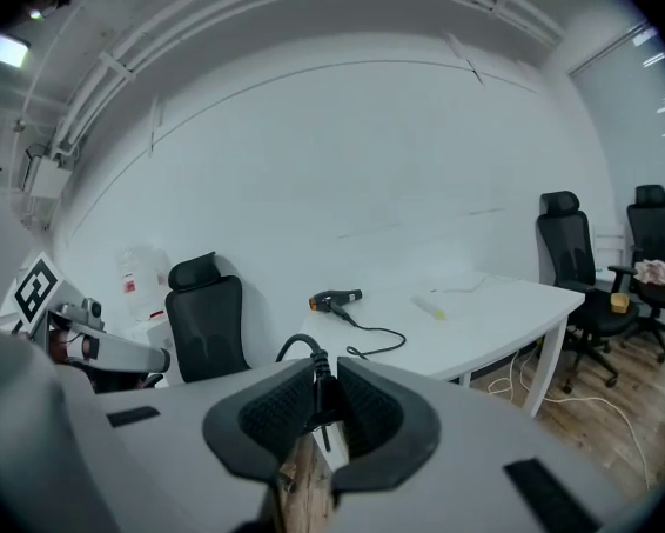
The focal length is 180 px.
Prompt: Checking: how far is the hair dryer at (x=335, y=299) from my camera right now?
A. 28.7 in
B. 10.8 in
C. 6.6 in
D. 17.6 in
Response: A

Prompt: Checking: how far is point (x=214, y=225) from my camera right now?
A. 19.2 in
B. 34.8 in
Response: B

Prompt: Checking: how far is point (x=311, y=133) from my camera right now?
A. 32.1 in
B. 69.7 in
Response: A

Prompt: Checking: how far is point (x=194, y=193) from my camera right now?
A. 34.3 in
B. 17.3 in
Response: A

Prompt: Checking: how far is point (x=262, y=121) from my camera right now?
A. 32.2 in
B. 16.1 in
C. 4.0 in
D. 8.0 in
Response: A

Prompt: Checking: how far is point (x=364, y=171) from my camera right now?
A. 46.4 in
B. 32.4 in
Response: B

